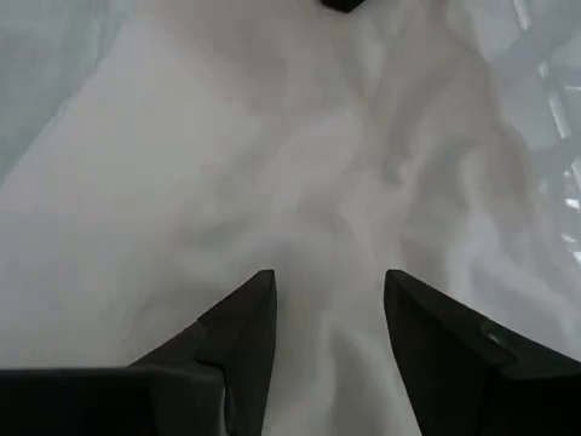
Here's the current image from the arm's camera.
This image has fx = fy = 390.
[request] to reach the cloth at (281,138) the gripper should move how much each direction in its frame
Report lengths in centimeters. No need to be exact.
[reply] 1 cm left; 4 cm up; 5 cm forward
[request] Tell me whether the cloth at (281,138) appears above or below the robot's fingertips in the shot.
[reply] above
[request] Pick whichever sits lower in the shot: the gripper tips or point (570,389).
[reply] point (570,389)
